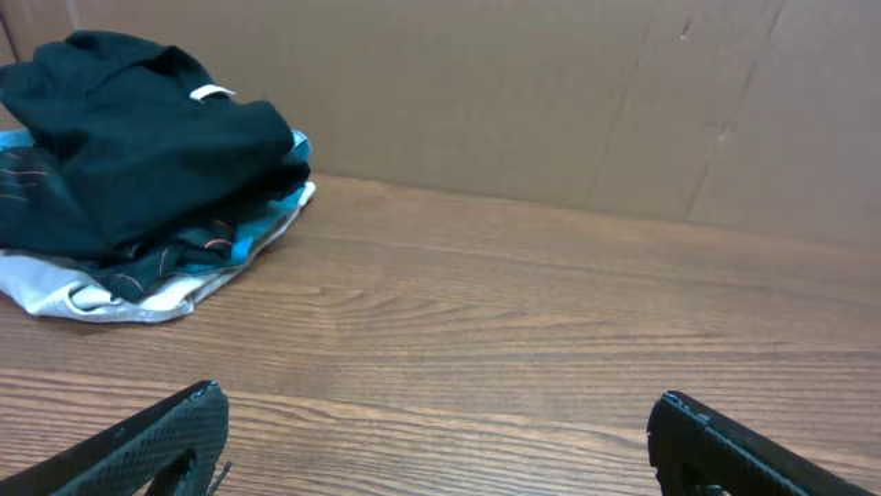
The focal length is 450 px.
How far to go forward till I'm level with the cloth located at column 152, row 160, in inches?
I'd say 9.1 in.
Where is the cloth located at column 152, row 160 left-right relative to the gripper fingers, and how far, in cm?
Roughly 20.0 cm left for the cloth located at column 152, row 160.
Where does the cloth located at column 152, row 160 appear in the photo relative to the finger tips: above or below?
In the photo, the cloth located at column 152, row 160 is above the finger tips.
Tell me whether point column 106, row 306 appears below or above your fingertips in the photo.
In the photo, point column 106, row 306 is above the fingertips.
